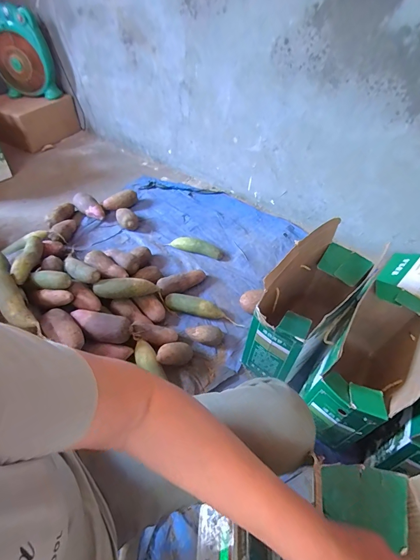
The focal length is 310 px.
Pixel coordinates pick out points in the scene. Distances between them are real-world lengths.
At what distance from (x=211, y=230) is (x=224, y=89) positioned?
518 mm

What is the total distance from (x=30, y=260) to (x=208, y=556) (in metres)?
0.820

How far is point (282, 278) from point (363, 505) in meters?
0.472

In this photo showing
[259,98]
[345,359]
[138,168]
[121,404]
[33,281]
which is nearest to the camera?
[121,404]

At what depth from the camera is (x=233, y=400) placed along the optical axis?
15.35 inches

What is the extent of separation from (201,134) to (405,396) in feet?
3.957

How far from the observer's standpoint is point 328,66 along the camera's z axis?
35.89 inches

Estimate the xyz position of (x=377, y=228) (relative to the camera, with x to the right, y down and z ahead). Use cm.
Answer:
(62.0, -19.0, 113.9)

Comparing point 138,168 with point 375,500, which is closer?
point 375,500

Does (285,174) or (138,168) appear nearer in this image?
(285,174)

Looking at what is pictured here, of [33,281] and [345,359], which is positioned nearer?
[33,281]

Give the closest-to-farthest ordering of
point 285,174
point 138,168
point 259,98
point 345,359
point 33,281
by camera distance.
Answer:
point 33,281
point 345,359
point 259,98
point 285,174
point 138,168

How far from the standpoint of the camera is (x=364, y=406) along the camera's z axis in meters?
0.590

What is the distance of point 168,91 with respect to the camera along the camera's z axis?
1266 mm

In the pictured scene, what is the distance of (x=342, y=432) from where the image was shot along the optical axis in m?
0.673

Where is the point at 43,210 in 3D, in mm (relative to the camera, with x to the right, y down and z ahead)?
(-675, -283, 1246)

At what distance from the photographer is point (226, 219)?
1301 mm

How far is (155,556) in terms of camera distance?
611mm

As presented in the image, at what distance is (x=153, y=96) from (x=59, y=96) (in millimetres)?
555

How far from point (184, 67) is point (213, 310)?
0.924 m

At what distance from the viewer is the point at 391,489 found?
415 mm

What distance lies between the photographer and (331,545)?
0.826 ft

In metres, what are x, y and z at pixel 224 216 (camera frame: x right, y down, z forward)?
(0.062, -0.271, 1.310)
